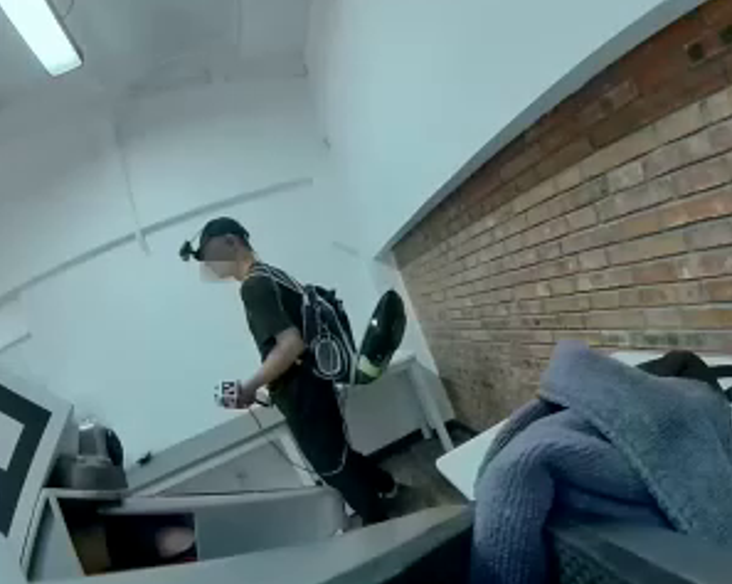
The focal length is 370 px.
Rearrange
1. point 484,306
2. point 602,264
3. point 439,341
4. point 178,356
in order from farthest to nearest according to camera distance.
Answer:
point 178,356 → point 439,341 → point 484,306 → point 602,264

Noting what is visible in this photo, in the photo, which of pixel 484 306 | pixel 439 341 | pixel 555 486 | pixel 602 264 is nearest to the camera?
pixel 555 486

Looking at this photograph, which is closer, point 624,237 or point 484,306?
point 624,237

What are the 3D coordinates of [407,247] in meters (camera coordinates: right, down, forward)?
(0.258, -0.284, 2.388)

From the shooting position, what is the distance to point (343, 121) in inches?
91.73

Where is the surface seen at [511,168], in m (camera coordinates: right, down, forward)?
(0.451, -0.414, 1.124)

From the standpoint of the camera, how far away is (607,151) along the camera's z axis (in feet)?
2.385

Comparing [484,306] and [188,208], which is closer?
[484,306]

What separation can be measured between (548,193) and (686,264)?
18.93 inches

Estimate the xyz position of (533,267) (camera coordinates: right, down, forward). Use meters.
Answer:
(0.555, -0.091, 1.165)

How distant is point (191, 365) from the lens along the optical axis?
8.666 ft

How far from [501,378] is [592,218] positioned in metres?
1.048

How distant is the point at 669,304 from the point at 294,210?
2598 millimetres

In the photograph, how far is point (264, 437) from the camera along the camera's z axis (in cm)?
225.3

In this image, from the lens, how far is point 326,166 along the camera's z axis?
291.0cm

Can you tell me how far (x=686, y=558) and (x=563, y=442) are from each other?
1.66 inches

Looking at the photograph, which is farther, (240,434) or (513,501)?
(240,434)

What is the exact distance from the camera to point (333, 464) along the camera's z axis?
5.533 feet

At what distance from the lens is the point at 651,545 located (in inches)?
2.18

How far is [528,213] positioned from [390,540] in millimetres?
1189

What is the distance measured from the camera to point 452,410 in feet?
8.794

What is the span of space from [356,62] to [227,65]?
5.202ft

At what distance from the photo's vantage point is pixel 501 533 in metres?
0.080
